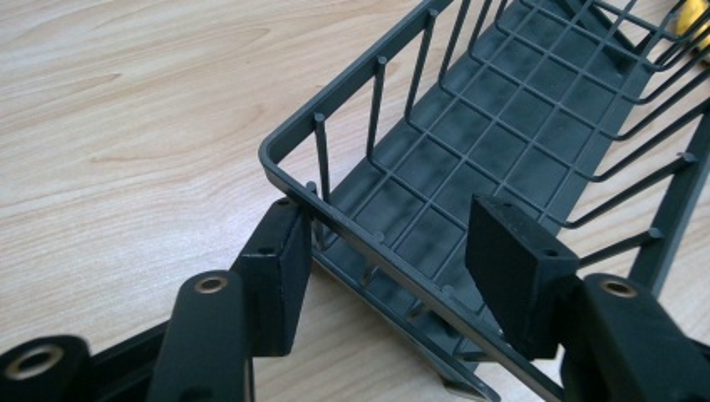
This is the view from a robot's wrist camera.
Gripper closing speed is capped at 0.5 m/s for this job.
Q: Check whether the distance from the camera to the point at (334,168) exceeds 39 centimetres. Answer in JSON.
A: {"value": false}
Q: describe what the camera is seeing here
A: A dark wire rack with a solid tray under it sits on a light wood-grain surface, with two black gripper fingers at its near end and a bit of something yellow in the top right corner.
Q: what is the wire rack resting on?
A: It's resting on a light wood-grain surface.
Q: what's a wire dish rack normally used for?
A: It holds washed dishes while they drain and dry.
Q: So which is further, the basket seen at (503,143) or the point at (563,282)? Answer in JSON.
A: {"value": "basket seen at (503,143)"}
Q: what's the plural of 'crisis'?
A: crises
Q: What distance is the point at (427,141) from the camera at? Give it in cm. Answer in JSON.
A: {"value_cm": 20.7}
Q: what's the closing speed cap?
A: 0.5 m/s
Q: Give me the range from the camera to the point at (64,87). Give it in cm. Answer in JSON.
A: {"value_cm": 22.1}
